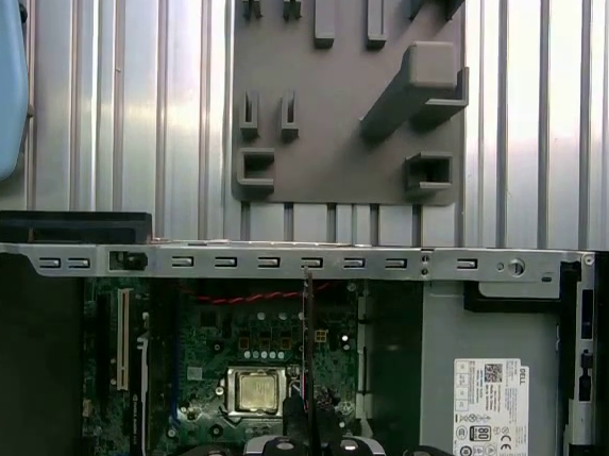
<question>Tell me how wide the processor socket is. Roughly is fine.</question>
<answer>Somewhere near 0.05 m.</answer>
